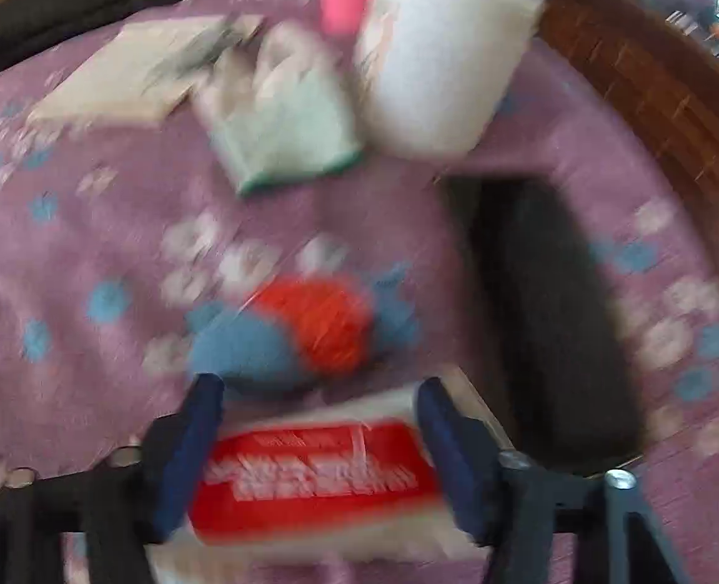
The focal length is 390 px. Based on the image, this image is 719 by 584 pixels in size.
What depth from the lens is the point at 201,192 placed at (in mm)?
187

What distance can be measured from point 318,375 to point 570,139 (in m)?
0.20

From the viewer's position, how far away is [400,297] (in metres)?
0.16

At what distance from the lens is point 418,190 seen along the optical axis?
191 mm

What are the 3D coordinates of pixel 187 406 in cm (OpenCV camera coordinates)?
(-4.3, 3.0, 8.8)

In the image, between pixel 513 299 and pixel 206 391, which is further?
pixel 513 299

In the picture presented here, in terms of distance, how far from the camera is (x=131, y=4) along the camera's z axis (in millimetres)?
830

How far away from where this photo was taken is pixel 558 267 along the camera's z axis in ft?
0.55

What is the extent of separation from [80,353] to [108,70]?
0.974 ft

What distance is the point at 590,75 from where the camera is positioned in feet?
2.34

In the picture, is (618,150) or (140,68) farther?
(140,68)

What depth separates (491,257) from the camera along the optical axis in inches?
6.55

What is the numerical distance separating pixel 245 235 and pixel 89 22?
1395 millimetres

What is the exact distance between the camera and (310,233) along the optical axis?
0.17 meters

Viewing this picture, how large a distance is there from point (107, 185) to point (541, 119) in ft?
0.90

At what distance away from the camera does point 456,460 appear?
0.08 meters

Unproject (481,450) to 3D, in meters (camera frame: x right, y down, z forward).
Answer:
(0.029, 0.037, 0.082)

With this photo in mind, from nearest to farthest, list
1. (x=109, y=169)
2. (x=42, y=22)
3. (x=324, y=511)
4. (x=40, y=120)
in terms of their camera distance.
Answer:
(x=324, y=511)
(x=109, y=169)
(x=40, y=120)
(x=42, y=22)

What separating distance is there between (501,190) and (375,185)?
0.07 meters

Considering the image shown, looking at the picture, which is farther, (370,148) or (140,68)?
(140,68)

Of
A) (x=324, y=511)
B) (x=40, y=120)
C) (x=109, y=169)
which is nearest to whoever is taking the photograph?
(x=324, y=511)

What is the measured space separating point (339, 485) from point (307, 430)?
0.02 metres

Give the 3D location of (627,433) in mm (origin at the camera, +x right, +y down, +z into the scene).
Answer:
(117, 60, 128)
